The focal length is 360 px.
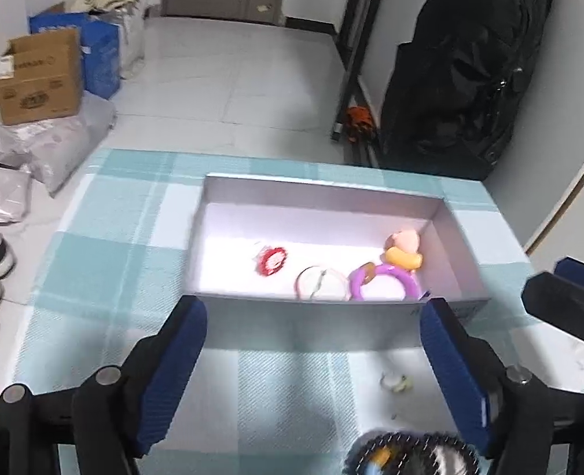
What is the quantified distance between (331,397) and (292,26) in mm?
2493

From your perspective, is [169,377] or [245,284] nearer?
[169,377]

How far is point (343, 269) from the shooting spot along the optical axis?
10.82 inches

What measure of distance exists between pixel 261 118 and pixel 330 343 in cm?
113.6

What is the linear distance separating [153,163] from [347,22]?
2.11 metres

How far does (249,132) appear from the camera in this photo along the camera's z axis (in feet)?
3.79

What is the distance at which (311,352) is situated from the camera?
224 mm

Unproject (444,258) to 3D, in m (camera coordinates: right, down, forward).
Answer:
(0.114, 0.017, 0.251)

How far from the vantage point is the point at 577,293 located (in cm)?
10.3

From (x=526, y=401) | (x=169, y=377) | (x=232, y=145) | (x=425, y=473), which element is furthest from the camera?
(x=232, y=145)

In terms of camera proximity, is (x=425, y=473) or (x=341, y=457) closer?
(x=425, y=473)

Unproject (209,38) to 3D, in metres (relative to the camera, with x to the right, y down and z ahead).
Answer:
(-0.491, -1.129, 1.783)

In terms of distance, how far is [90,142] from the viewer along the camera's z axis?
91.5 cm

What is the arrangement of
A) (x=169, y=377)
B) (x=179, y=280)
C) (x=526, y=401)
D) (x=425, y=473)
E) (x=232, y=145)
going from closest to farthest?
1. (x=526, y=401)
2. (x=169, y=377)
3. (x=425, y=473)
4. (x=179, y=280)
5. (x=232, y=145)

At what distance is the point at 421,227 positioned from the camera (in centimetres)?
28.0

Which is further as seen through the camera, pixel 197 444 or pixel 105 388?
pixel 197 444

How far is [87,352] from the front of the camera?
19.2 centimetres

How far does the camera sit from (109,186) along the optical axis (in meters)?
0.29

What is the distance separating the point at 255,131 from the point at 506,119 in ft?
2.84

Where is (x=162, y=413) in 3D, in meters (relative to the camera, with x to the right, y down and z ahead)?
(-0.032, 0.043, 0.076)

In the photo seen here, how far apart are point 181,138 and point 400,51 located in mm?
736

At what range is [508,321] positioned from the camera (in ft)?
0.85

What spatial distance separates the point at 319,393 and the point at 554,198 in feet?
1.45
